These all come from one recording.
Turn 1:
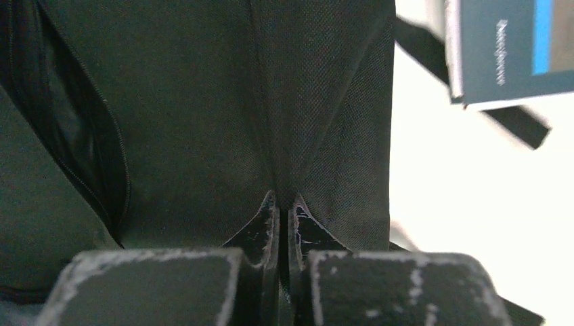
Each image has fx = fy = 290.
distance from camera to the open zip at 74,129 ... 24.6 centimetres
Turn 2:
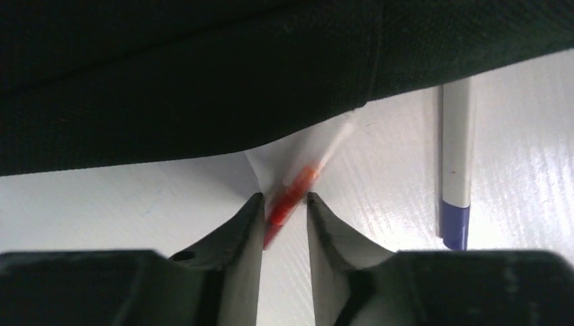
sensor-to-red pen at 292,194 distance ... 15.0 centimetres
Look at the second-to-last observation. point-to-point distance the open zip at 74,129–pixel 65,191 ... 5.3 centimetres
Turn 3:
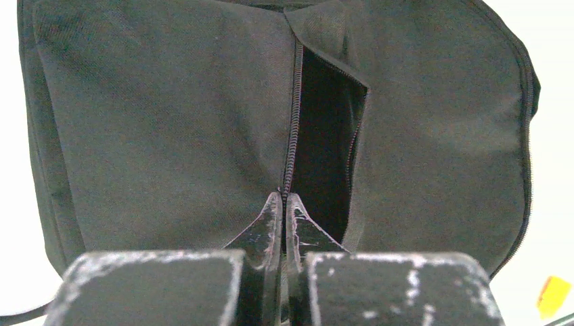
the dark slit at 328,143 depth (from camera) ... 25.0 centimetres
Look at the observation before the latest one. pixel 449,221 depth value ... 15.6 centimetres
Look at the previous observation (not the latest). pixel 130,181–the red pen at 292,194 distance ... 8.3 centimetres
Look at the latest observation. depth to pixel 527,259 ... 39.0 centimetres
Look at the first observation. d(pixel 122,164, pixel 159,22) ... 12.2 centimetres
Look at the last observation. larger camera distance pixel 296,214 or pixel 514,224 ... pixel 514,224
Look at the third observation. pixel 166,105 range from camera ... 22.4 centimetres
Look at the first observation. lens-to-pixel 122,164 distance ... 25.2 centimetres
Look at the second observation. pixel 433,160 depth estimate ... 14.4 centimetres
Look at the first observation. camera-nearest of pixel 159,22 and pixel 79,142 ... pixel 159,22
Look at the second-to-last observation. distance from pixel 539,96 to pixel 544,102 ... 0.4 centimetres
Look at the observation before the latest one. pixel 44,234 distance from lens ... 16.2 centimetres
